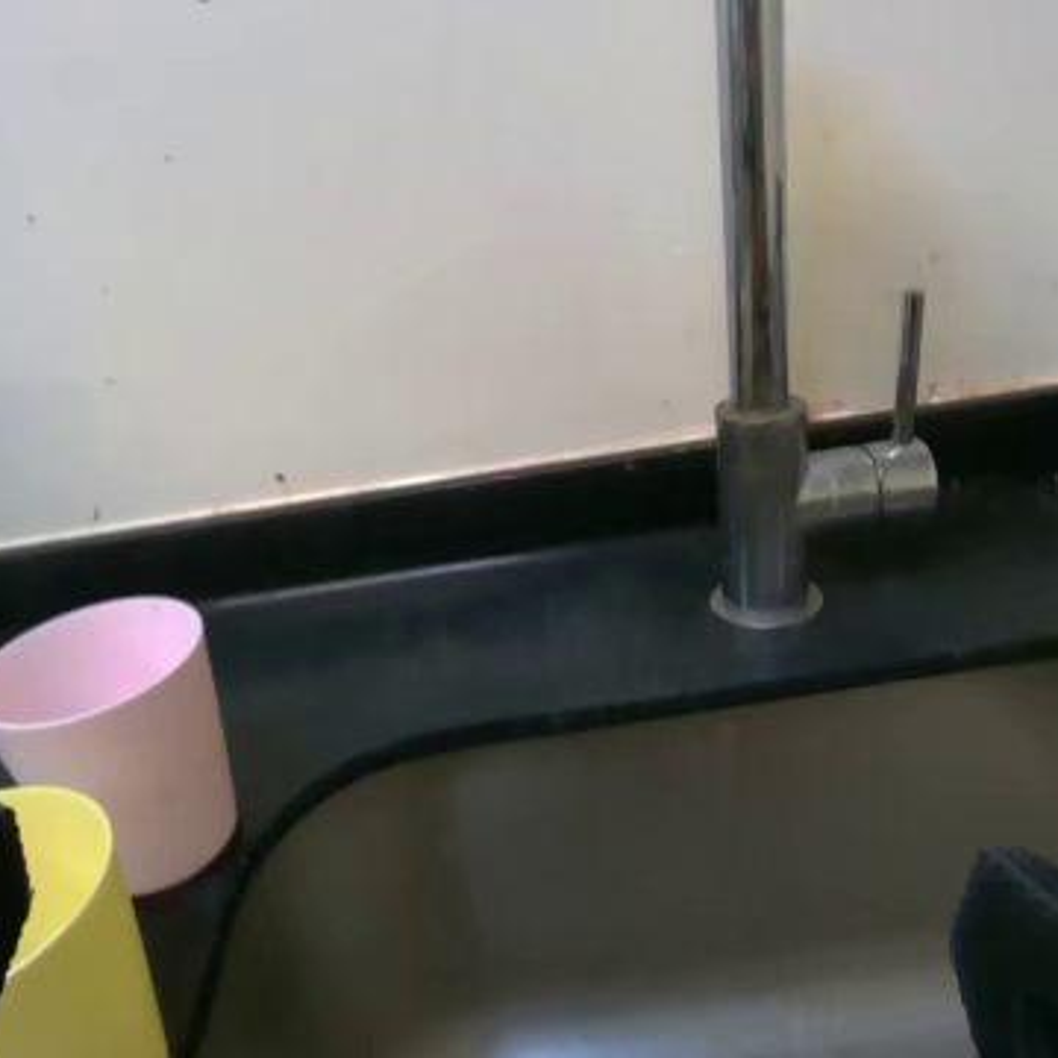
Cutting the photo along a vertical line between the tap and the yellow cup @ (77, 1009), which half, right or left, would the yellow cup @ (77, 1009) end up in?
left

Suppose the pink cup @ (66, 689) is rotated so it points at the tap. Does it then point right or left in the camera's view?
right

